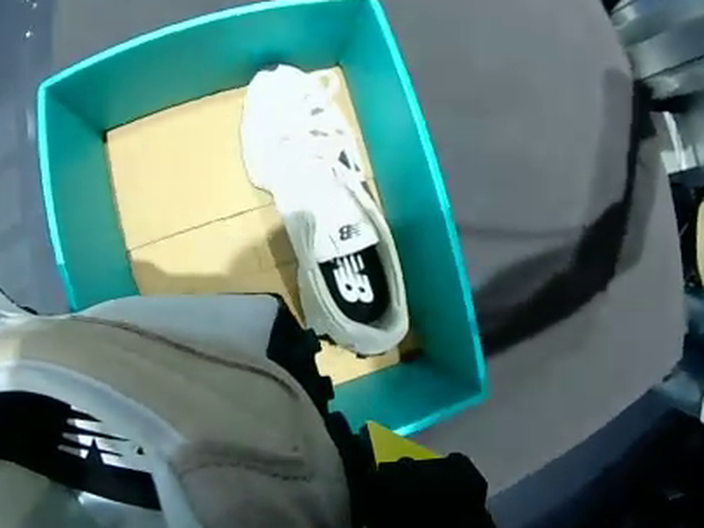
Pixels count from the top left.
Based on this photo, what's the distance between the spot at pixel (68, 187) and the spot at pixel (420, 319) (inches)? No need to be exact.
14 in

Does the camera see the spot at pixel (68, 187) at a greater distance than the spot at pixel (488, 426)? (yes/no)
no

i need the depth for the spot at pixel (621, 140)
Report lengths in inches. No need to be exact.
19 in

